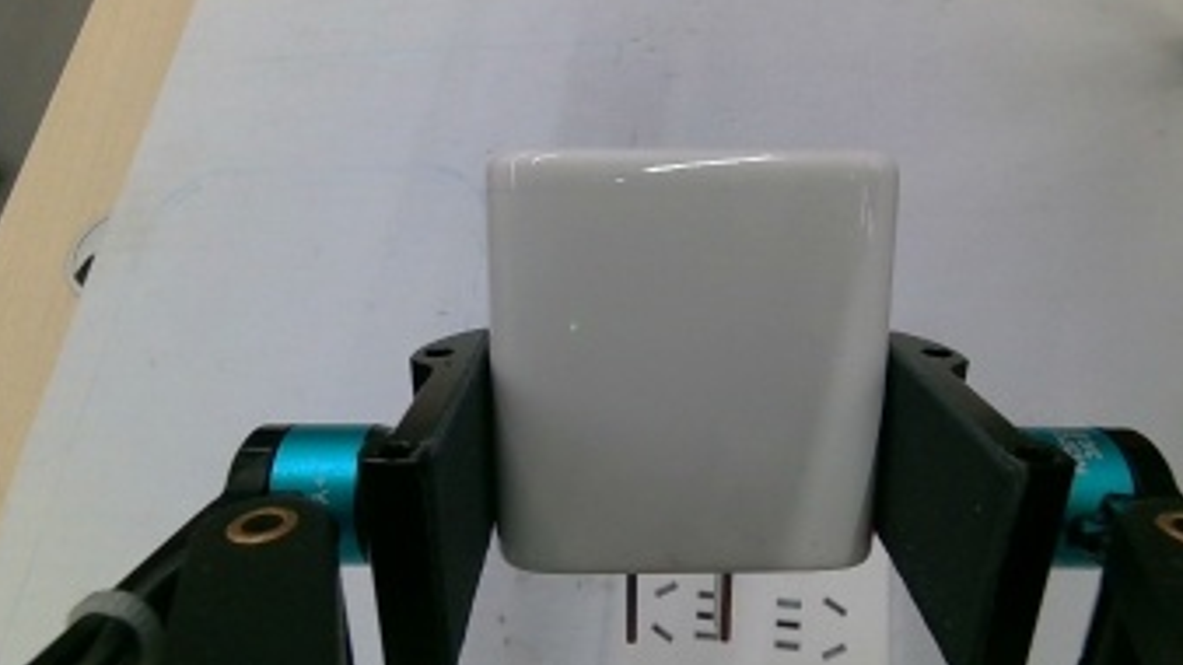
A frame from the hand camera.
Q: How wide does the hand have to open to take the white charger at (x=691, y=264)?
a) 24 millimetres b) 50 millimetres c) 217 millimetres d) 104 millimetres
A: b
